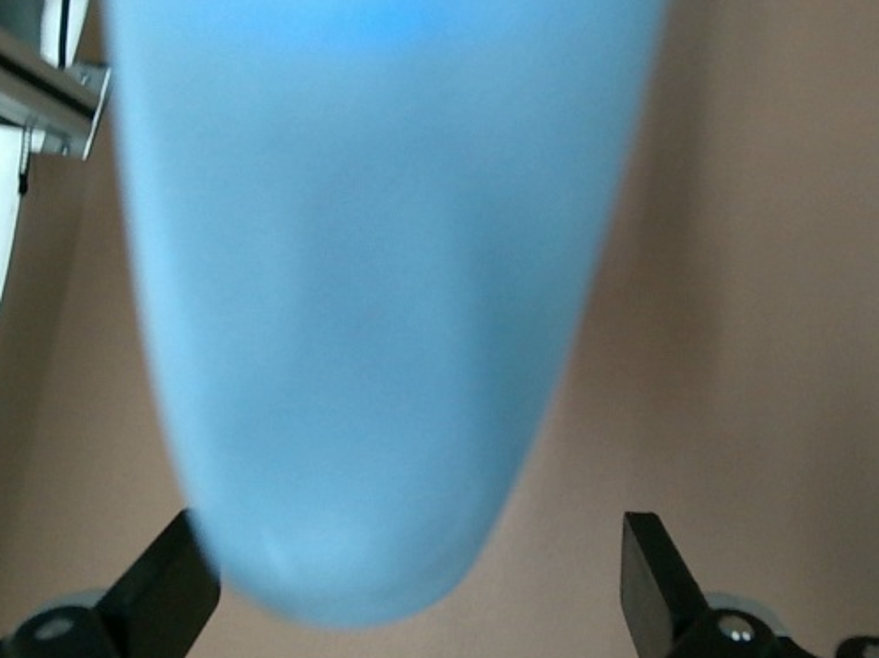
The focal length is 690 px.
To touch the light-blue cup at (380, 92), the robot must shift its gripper 0.7 centimeters left, 10.0 centimeters up and 1.7 centimeters back.
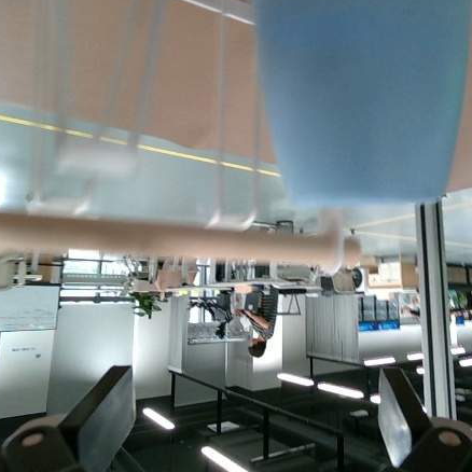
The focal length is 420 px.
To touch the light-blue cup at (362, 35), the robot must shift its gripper 4.2 centimeters right, 13.6 centimeters up and 1.9 centimeters forward.
